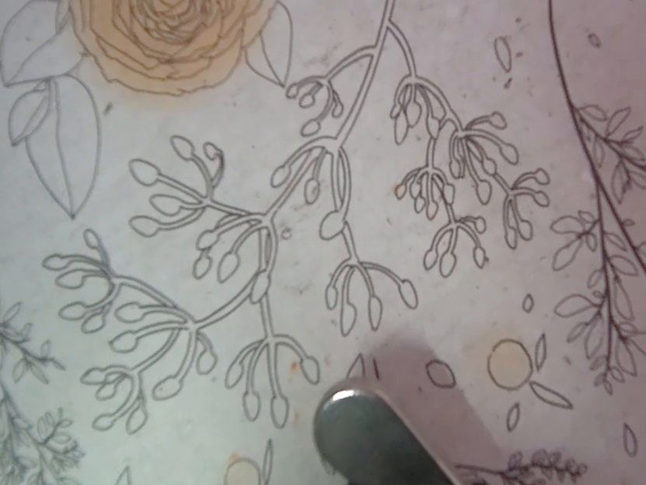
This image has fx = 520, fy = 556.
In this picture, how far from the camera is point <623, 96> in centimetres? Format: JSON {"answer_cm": 9.9}
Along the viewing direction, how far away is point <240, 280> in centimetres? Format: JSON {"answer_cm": 10.8}
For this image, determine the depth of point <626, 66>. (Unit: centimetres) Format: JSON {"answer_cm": 9.9}
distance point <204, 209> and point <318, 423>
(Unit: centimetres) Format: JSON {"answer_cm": 4.5}
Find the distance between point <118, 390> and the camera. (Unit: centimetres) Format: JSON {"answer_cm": 11.0}
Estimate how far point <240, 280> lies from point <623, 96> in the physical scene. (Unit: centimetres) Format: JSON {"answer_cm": 8.6}
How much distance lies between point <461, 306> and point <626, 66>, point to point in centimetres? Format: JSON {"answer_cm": 5.9}
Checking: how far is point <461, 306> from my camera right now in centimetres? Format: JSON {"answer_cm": 10.2}
